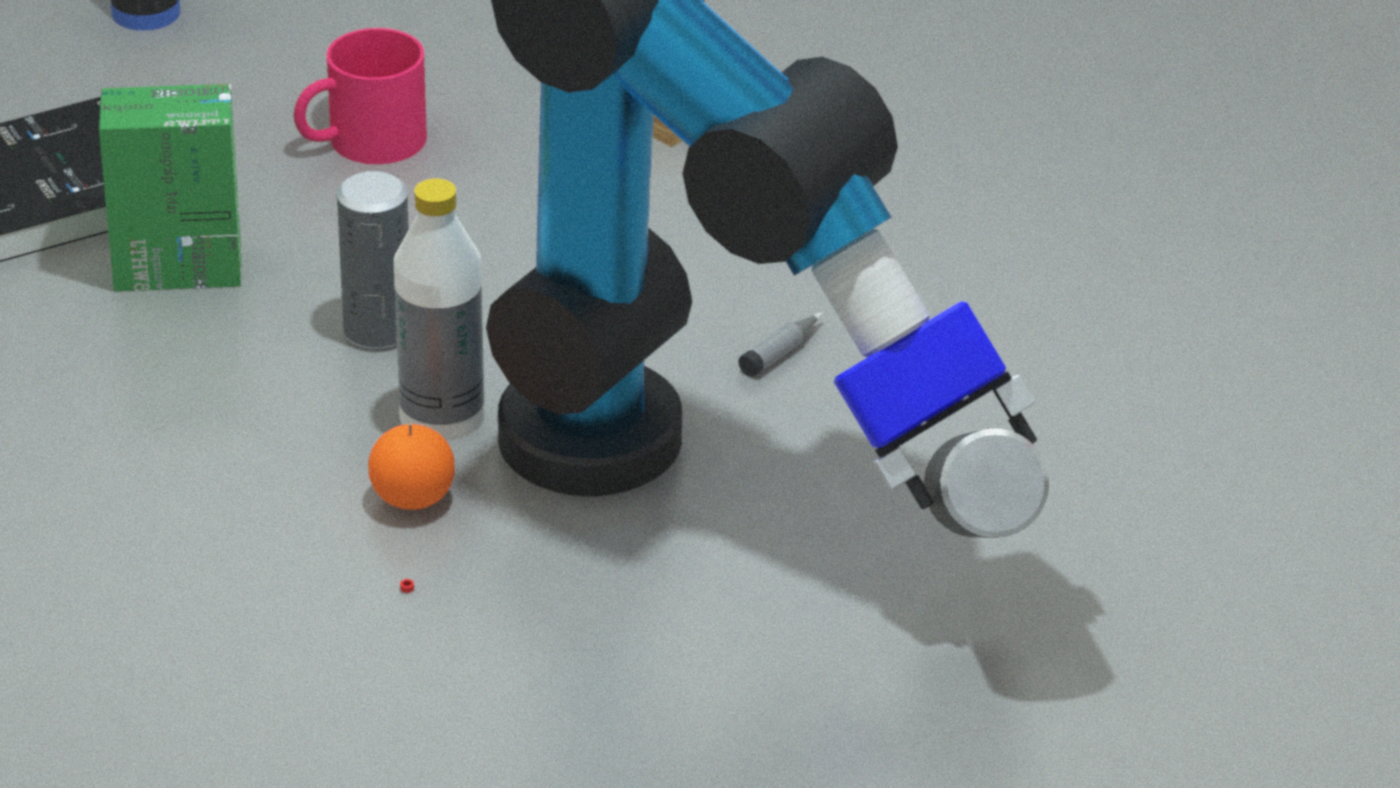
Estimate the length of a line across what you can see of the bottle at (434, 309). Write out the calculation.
Real size ≈ 6.2 cm
Opposite edges: (396, 311), (481, 308)
Apparent size = √((481 - 396)² + (311 - 308)²) = 85 px
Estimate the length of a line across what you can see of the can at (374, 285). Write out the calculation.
Real size ≈ 14.1 cm
Opposite edges: (371, 171), (377, 349)
Apparent size = √((377 - 371)² + (349 - 171)²) = 178 px
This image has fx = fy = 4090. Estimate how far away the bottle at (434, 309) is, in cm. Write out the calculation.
Depth = focal length × real size / apparent size = 4090 × 6.2 / 85 = 298.3 cm
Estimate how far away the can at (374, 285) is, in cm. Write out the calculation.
Depth = focal length × real size / apparent size = 4090 × 14.1 / 178 = 324.0 cm
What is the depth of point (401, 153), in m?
3.344
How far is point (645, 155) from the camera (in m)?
2.868
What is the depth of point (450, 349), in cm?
299.7
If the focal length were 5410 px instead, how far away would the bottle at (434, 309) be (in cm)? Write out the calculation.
Depth = focal length × real size / apparent size = 5410 × 6.2 / 85 = 394.6 cm
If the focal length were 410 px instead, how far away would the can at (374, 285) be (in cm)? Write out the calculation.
Depth = focal length × real size / apparent size = 410 × 14.1 / 178 = 32.5 cm
